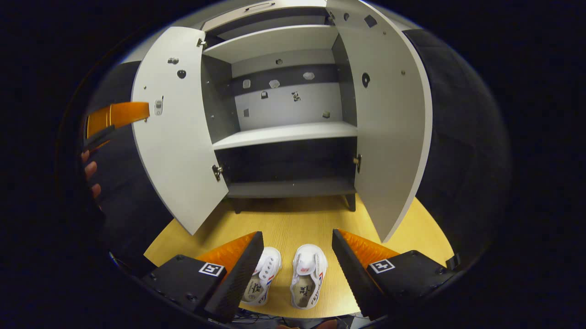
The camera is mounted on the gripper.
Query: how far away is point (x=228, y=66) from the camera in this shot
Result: It's roughly 492 millimeters from the lens.
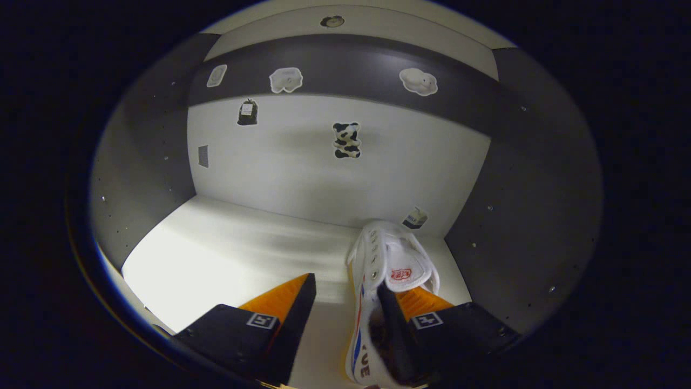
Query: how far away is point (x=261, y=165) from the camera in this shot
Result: It's roughly 225 millimeters from the lens.
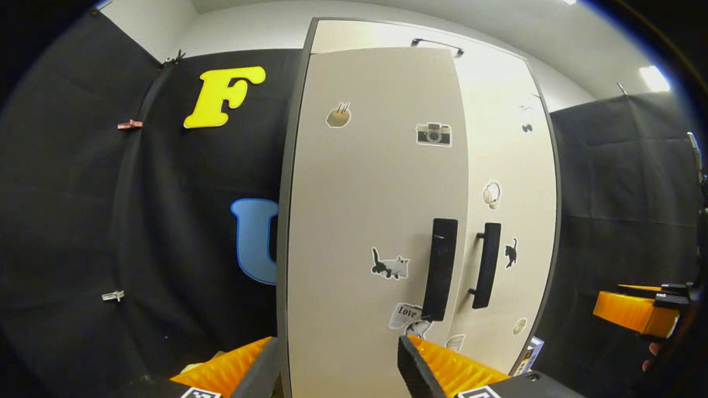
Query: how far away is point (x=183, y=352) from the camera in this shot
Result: It's roughly 608 millimeters from the lens.
